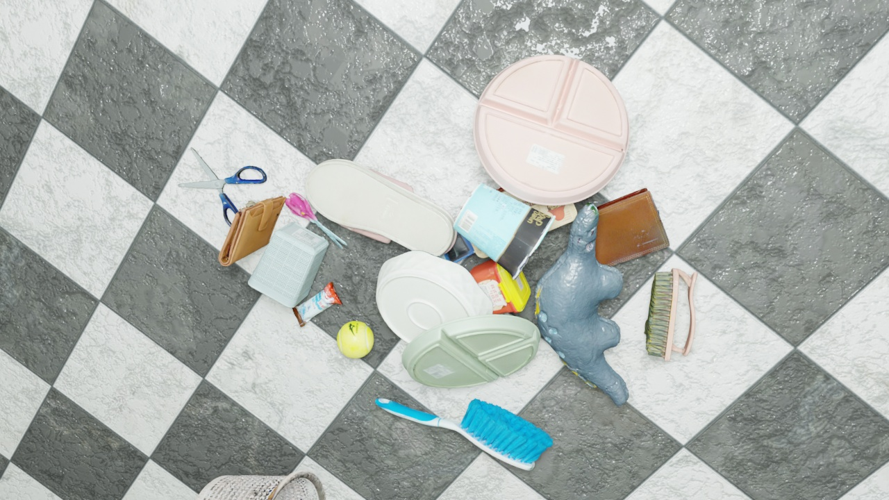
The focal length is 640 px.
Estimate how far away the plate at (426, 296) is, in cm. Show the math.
Edge pixels: (377, 308), (472, 276)
Physical size parallel to the image plane ~ 16.4 cm
Apparent size = sqrt((472 - 377)**2 + (308 - 276)**2) = 100 px
Distance from the camera = focal length * physical size / apparent size = 640 * 16.4 / 100 = 105.0 cm
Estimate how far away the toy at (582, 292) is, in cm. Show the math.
Edge pixels: (588, 203), (596, 388)
Physical size parallel to the image plane ~ 29.3 cm
Apparent size = sqrt((596 - 588)**2 + (388 - 203)**2) = 185 px
Distance from the camera = focal length * physical size / apparent size = 640 * 29.3 / 185 = 101.4 cm
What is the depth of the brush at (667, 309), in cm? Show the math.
Edge pixels: (675, 268), (667, 360)
Physical size parallel to the image plane ~ 14.6 cm
Apparent size = sqrt((675 - 667)**2 + (360 - 268)**2) = 92 px
Distance from the camera = focal length * physical size / apparent size = 640 * 14.6 / 92 = 101.6 cm
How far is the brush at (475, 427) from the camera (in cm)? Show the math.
Edge pixels: (379, 398), (534, 464)
Physical size parallel to the image plane ~ 30.3 cm
Apparent size = sqrt((534 - 379)**2 + (464 - 398)**2) = 168 px
Distance from the camera = focal length * physical size / apparent size = 640 * 30.3 / 168 = 115.4 cm
